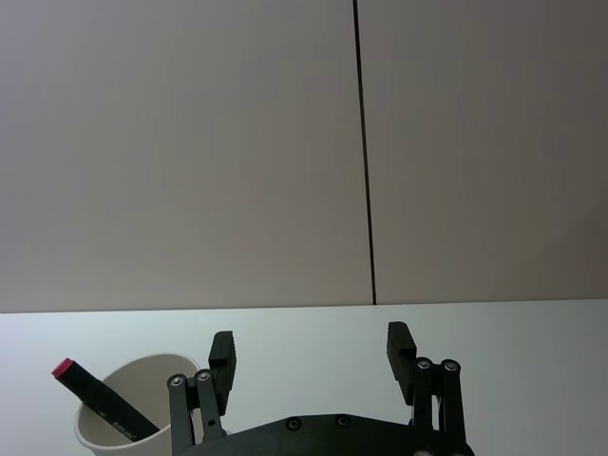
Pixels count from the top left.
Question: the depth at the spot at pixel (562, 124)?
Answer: 38.8 centimetres.

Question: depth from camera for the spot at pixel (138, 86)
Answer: Looks like 43.8 centimetres.

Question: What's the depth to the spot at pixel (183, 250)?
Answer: Roughly 52.7 centimetres from the viewpoint.

